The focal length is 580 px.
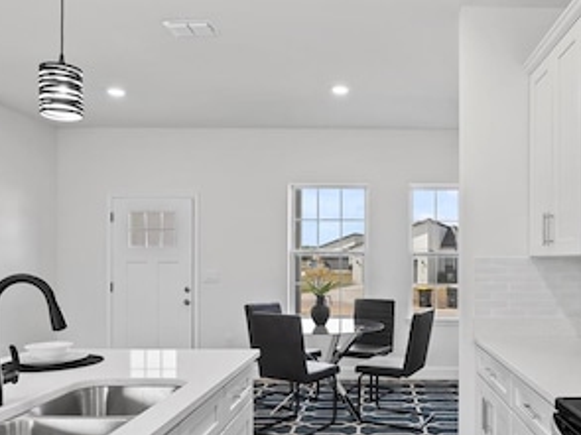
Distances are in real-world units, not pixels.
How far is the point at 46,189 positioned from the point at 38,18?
10.4 ft

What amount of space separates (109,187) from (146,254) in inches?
33.3

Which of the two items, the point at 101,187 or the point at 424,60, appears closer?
the point at 424,60

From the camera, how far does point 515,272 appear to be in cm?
310

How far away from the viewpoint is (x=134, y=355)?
2.63 meters

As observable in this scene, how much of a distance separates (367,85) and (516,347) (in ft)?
9.33

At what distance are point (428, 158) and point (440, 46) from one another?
2.47 meters

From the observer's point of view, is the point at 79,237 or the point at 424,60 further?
the point at 79,237

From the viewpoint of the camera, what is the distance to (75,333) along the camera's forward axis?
267 inches

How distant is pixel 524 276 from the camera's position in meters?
3.09

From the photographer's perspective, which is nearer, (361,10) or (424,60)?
(361,10)

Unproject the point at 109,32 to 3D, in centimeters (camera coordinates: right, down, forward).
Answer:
(-112, -117, 407)

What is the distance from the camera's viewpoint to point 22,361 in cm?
236

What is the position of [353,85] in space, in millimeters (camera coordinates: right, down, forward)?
(547, -1084, 4901)

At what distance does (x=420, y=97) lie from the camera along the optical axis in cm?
515

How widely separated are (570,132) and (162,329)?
5.18m

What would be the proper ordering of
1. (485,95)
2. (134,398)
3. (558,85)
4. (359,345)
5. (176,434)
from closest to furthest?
(176,434) → (134,398) → (558,85) → (485,95) → (359,345)

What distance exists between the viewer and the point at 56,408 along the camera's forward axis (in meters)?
2.02

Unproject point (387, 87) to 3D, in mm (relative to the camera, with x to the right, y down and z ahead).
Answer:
(830, -1082, 4915)

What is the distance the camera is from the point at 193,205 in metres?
6.68

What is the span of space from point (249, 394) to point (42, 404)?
926 mm

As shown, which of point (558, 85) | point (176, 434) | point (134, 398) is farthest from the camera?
point (558, 85)

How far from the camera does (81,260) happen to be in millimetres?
6879
